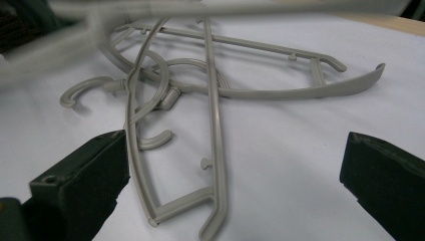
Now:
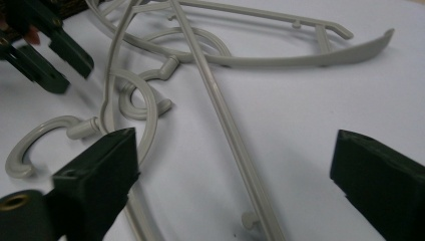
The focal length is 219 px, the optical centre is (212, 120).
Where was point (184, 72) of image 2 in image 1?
[185, 102]
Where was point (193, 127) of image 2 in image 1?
[192, 157]
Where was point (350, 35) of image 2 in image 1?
[343, 68]
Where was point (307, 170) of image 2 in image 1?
[300, 203]
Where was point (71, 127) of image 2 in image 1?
hidden
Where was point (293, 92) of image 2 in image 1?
[288, 124]
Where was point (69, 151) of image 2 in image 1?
hidden
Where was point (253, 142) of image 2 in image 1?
[248, 173]
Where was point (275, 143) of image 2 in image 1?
[269, 175]
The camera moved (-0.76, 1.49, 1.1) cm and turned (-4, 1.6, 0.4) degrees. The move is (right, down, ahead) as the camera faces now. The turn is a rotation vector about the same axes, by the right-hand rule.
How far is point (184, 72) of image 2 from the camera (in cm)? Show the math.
Match in image 1: (185, 102)
Lens distortion: small
Corrected for the turn = (185, 102) rotated by (4, -1.6, -0.4) degrees = (178, 87)
Disparity in y = 87 - 72 = 15 px
Pixels from centre = 87 - 120 = -33 px
Depth = (focal length * move down - pixels from centre * move ahead) / disparity = (219 * 1.49 - (-33) * 1.1) / 15 = (326.31 - (-36.3)) / 15 = 362.61 / 15 = 24.2 cm
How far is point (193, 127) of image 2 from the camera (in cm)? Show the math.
Match in image 1: (192, 157)
Lens distortion: small
Corrected for the turn = (192, 157) rotated by (4, -1.6, -0.4) degrees = (186, 142)
Disparity in y = 142 - 127 = 15 px
Pixels from centre = 142 - 120 = 22 px
Depth = (focal length * move down - pixels from centre * move ahead) / disparity = (219 * 1.49 - 22 * 1.1) / 15 = (326.31 - 24.2) / 15 = 302.11 / 15 = 20.1 cm
